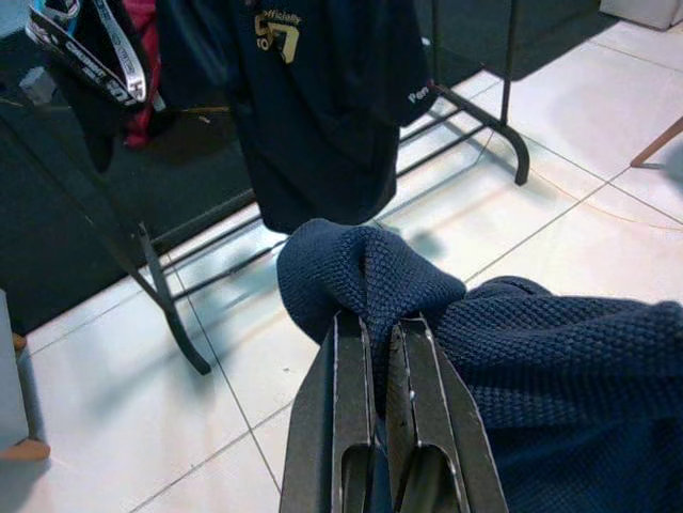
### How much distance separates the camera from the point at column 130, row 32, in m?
In camera coordinates, the point at column 130, row 32 has a depth of 0.548 m.

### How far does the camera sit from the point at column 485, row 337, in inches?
The range from the camera to the point at column 485, row 337 is 3.9 in.

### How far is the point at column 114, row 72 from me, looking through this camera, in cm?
The point at column 114, row 72 is at a depth of 54.1 cm.

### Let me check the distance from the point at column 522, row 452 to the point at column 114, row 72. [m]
The estimated distance from the point at column 114, row 72 to the point at column 522, row 452 is 0.621 m.

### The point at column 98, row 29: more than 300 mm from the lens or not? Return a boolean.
true

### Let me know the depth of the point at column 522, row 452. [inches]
From the lens, the point at column 522, row 452 is about 3.7 in away.

